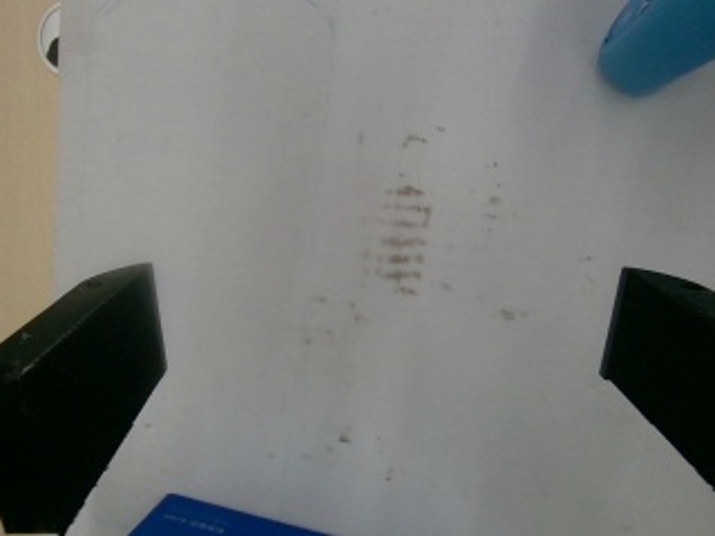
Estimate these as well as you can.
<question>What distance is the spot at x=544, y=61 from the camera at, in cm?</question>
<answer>30cm.</answer>
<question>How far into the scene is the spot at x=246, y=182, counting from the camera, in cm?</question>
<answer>33cm.</answer>
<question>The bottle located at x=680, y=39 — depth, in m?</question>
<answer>0.22m.</answer>
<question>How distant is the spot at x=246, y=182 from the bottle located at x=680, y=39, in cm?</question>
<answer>25cm.</answer>
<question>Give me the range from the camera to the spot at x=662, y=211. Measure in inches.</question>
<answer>12in.</answer>
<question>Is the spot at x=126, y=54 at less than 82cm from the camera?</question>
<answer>Yes.</answer>
